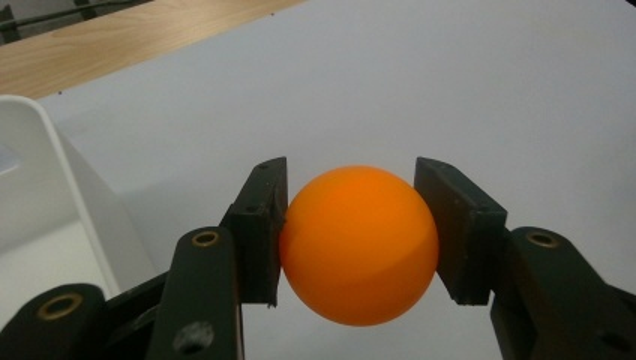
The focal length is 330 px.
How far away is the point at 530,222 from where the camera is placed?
0.252 meters

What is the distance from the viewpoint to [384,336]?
20.8cm

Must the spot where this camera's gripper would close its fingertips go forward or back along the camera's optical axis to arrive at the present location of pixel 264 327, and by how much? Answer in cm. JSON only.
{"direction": "forward", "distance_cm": 9.4}

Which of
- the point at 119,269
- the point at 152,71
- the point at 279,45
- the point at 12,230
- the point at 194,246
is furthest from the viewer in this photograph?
the point at 279,45

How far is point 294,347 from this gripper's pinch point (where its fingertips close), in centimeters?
13.8

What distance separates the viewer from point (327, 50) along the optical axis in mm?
316

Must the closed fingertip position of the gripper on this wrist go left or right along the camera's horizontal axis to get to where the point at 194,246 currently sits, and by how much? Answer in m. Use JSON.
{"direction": "left", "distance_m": 0.036}

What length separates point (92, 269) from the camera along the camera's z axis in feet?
0.685

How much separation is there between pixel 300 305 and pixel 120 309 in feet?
0.527

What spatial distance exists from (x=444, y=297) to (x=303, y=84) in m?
0.207

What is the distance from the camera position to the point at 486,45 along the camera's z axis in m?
0.338

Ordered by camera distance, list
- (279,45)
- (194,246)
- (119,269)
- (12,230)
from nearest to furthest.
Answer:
(194,246) < (119,269) < (12,230) < (279,45)

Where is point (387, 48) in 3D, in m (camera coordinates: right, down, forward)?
(0.069, -0.131, 0.324)

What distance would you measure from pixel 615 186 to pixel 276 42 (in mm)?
327

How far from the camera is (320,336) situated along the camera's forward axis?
20.5 centimetres

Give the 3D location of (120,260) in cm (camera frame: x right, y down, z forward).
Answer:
(-8.3, 3.4, 13.6)

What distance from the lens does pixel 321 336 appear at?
20.5 centimetres

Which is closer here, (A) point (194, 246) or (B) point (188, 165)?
(A) point (194, 246)

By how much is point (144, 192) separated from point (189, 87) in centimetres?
10.1

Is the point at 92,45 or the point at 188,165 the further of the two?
the point at 92,45

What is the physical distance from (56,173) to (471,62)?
0.356m

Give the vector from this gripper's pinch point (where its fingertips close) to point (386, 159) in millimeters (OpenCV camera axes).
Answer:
(46, -19, 155)

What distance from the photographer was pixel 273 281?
0.082 m

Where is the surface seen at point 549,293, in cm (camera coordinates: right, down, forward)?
(4.0, 2.0, 5.6)

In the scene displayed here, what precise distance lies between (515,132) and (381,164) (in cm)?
13.1

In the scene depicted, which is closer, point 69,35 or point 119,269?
point 119,269

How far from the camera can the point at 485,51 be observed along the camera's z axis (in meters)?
0.334
